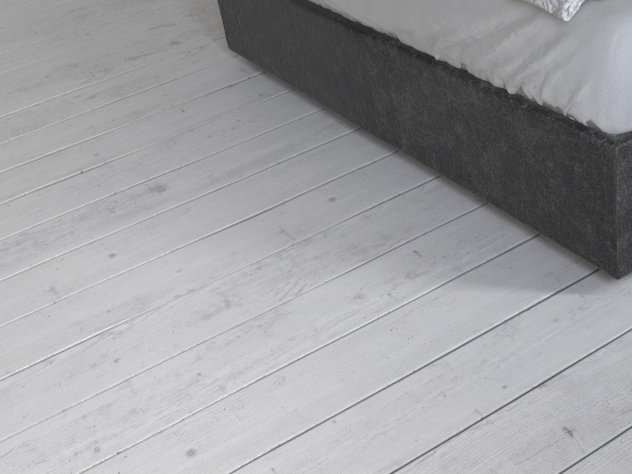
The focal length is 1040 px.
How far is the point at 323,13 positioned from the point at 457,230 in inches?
26.5

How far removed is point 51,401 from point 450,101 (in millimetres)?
981

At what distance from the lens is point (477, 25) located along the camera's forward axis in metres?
1.93

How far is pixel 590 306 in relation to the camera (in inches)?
74.6

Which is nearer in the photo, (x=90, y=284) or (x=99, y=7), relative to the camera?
(x=90, y=284)

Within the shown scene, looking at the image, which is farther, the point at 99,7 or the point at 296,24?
the point at 99,7

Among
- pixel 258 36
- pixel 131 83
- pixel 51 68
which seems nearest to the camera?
pixel 258 36

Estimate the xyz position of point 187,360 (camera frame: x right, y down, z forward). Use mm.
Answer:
(-240, 231, 1972)

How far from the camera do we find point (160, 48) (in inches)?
132

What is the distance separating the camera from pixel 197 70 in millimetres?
3150

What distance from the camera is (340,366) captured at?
1880 millimetres

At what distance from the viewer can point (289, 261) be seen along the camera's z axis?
2198 mm

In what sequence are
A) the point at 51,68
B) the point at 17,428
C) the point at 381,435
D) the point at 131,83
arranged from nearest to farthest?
the point at 381,435
the point at 17,428
the point at 131,83
the point at 51,68

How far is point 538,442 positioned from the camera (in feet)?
5.36

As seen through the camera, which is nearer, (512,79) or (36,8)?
(512,79)

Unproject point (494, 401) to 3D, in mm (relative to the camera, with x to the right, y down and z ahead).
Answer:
(299, 276, 1732)

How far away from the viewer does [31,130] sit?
2977mm

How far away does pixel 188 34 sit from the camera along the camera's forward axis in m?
3.41

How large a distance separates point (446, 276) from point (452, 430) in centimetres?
43

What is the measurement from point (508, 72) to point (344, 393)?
2.20ft

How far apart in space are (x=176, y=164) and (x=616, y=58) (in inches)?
50.6

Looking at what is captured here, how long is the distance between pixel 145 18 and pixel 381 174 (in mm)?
1508

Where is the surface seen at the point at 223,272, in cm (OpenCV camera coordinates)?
(-19, 7, 221)
